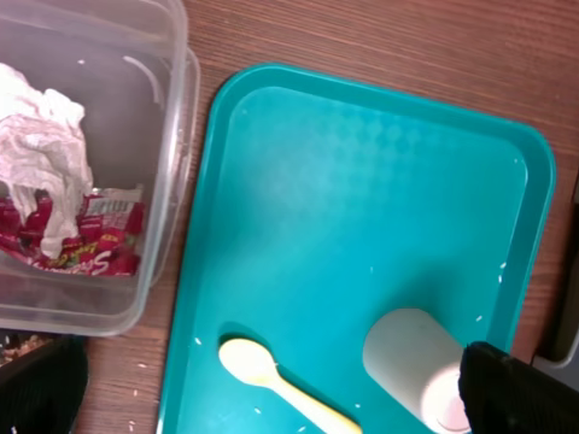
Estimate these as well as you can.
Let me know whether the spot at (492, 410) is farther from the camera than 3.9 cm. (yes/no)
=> Yes.
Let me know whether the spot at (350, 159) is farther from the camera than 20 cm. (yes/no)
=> Yes.
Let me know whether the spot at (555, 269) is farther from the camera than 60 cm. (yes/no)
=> No.
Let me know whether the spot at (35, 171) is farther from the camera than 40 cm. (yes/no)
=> No.
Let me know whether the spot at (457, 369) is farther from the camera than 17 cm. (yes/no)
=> Yes.
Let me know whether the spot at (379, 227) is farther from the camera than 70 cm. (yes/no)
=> No.
